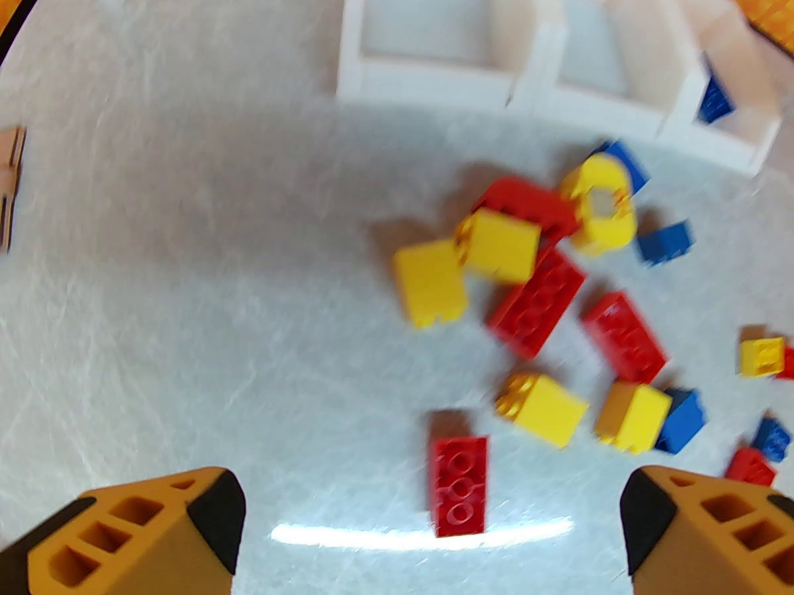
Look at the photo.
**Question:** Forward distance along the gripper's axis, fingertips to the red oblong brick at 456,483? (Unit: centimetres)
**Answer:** 9 centimetres

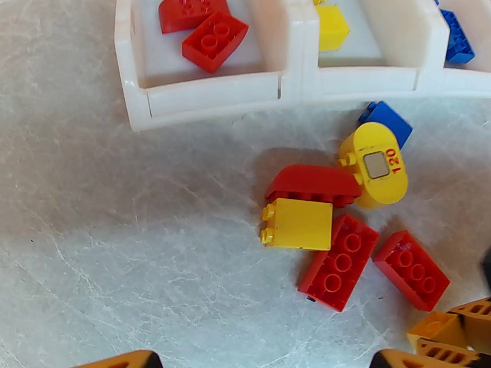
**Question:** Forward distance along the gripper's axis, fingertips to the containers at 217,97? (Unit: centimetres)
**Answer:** 17 centimetres

